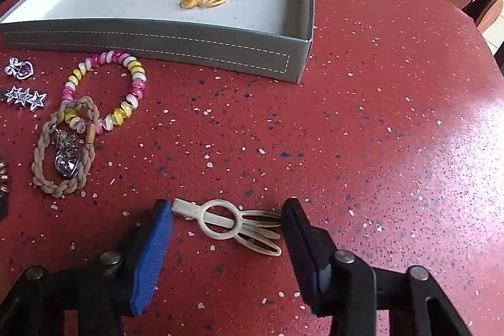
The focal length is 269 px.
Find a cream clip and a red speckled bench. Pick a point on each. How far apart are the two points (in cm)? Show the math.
Cream clip: at (228, 225), depth ~ 12.5 cm
Red speckled bench: at (385, 125), depth ~ 15.8 cm
Offset in the image plane ~ 11.8 cm
Depth offset = 15.8 - 12.5 = 3.3 cm
Straight-line distance = sqrt(offset in the image plane**2 + depth offset**2) = sqrt(11.8**2 + 3.3**2) = 12.3 cm
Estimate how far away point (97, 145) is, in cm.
14.7
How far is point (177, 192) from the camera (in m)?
0.134
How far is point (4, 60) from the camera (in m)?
0.197
